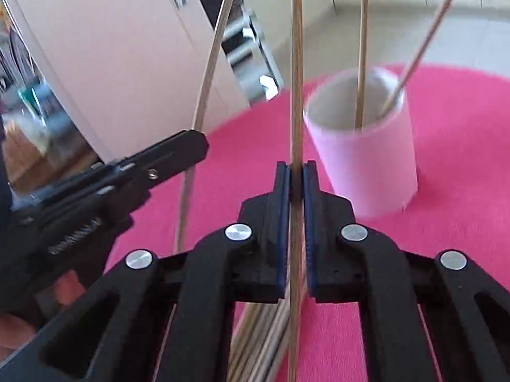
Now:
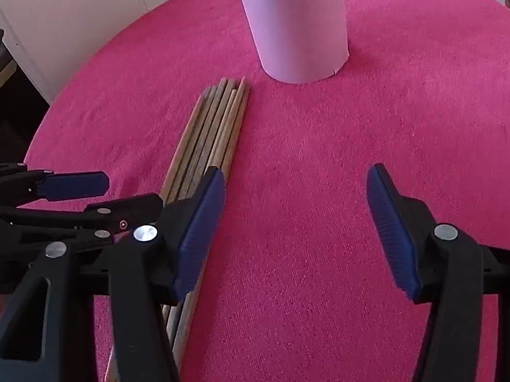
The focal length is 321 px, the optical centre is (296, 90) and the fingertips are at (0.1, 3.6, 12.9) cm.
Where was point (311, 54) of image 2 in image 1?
[383, 199]
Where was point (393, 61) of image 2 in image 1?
[456, 191]
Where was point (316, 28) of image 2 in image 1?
[384, 177]
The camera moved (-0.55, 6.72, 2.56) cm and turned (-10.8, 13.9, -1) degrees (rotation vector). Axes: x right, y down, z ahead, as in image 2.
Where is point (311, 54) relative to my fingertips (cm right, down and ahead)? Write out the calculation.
In image 1: (383, 199)
Lens distortion: too large to triangulate
Depth by eye ≈ 24.4 cm
Right of the camera = (x - centre x) · depth / focal length = (311 - 296) · 24.4 / 321 = 1.1 cm
Down from the camera = (y - centre y) · depth / focal length = (54 - 90) · 24.4 / 321 = -2.7 cm
Offset = (right, down, depth) - fingertips = (1.1, -2.7, 24.4) - (0.1, 3.6, 12.9) = (1.0, -6.3, 11.5) cm
Between the fingers? no
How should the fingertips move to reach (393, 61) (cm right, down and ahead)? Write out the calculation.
In image 1: (456, 191)
Lens distortion: too large to triangulate
Depth by eye ≈ 26.5 cm
Right of the camera ≈ 8.3 cm
Down from the camera ≈ -2.5 cm
Offset = (right, down, depth) - fingertips = (8.3, -2.5, 26.5) - (0.1, 3.6, 12.9) = (8.2, -6.1, 13.6) cm
Between the fingers? no
